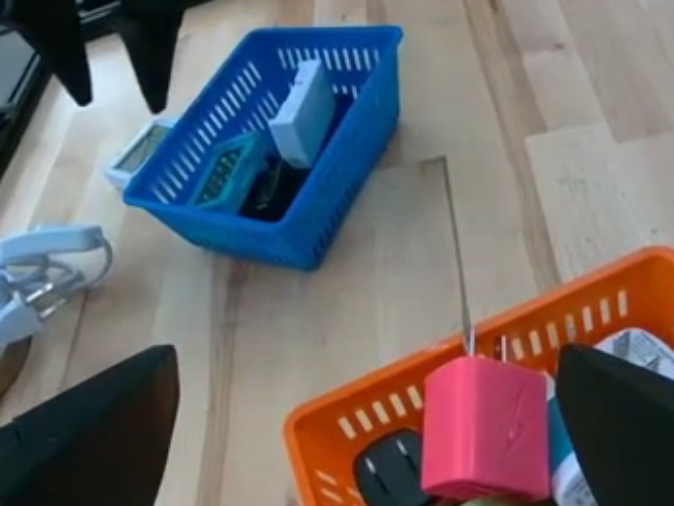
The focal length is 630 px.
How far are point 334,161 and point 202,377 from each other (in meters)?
0.130

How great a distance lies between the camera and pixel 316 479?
214 millimetres

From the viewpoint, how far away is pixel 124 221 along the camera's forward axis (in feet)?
1.382

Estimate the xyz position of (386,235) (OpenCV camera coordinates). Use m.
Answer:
(0.026, -0.009, 0.340)

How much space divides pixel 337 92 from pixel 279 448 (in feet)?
0.737

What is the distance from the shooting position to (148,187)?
1.147 feet

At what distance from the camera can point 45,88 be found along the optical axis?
1.906 feet

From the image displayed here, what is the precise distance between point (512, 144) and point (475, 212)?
0.167 feet

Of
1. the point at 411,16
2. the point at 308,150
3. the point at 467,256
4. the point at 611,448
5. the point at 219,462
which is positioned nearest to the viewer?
the point at 611,448

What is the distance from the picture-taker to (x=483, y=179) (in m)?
0.342

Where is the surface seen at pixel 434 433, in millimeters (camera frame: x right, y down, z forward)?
(30, 56, 195)

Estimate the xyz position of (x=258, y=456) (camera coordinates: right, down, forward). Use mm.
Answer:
(-36, 92, 282)

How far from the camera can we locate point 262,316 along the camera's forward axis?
0.332 m

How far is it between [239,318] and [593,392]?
0.846 feet

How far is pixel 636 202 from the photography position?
11.91 inches

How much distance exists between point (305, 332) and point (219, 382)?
5.0 cm

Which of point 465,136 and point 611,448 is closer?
point 611,448

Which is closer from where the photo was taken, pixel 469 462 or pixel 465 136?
pixel 469 462

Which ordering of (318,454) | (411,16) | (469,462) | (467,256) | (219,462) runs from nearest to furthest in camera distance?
(469,462), (318,454), (219,462), (467,256), (411,16)

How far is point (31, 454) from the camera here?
6.5 cm

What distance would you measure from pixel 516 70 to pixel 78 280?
302mm

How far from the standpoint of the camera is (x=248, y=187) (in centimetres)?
35.5

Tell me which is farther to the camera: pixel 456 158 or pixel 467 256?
pixel 456 158
